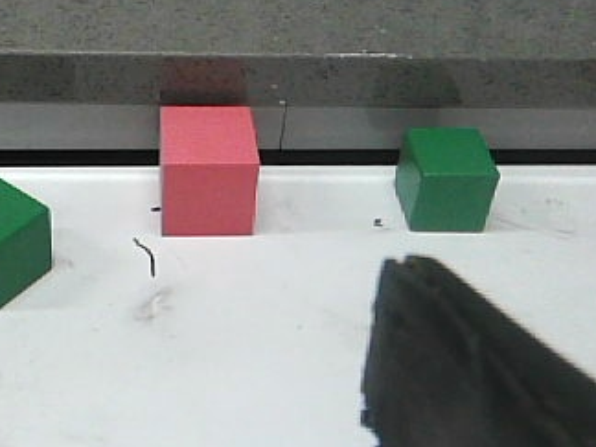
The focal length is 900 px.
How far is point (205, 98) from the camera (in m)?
0.60
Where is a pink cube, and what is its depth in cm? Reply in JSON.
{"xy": [206, 140], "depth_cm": 55.8}
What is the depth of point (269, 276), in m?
0.55
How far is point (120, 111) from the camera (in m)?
0.61
